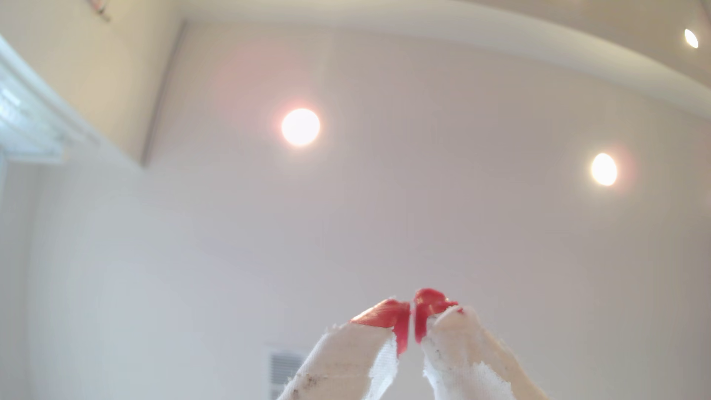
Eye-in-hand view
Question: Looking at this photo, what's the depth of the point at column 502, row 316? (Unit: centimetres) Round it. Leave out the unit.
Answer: 95

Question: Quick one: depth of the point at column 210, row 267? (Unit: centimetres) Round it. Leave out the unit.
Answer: 91

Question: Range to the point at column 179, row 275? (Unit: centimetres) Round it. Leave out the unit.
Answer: 90

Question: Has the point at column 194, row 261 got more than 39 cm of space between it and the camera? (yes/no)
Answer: yes

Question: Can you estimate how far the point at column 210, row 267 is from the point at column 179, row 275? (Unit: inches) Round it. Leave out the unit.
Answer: 3

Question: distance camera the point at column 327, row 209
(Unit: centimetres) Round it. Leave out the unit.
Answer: 95

